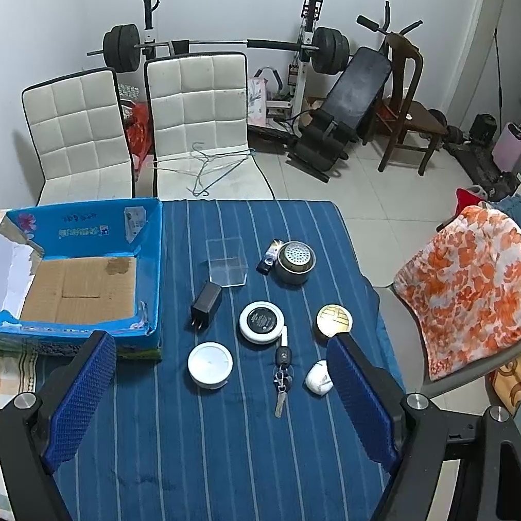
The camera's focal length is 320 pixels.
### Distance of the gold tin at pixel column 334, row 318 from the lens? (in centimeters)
51.3 centimeters

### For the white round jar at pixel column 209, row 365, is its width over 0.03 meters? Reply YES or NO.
YES

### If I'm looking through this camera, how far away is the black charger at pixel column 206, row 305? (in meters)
0.500 meters

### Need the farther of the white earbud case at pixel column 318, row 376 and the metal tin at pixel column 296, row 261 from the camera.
The metal tin

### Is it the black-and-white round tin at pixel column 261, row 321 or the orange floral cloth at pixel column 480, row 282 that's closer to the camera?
The black-and-white round tin

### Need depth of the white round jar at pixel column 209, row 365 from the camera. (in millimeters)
458 millimeters

